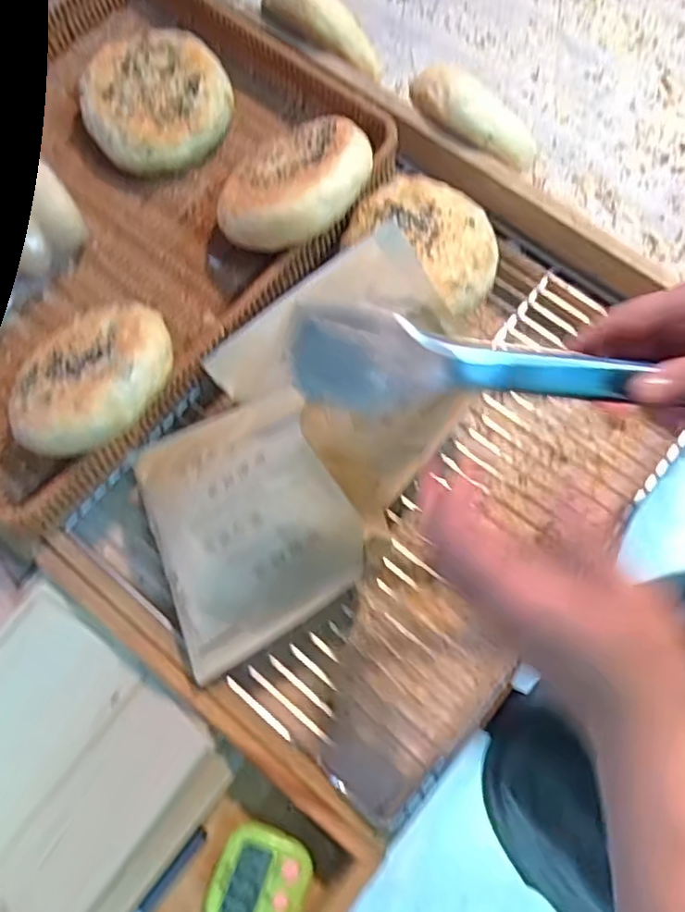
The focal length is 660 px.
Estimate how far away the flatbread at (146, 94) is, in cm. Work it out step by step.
Endpoints: (78, 102), (234, 102)
Physical size: about 12.6 cm
Apparent size = 234 - 78 = 156 px
Depth = focal length * physical size / apparent size = 660 * 12.6 / 156 = 53.3 cm
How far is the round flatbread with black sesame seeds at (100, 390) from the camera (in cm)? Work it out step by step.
Endpoints: (12, 436), (166, 327)
Physical size: about 12.7 cm
Apparent size = sqrt((166 - 12)^2 + (436 - 327)^2) = 189 px
Depth = focal length * physical size / apparent size = 660 * 12.7 / 189 = 44.3 cm
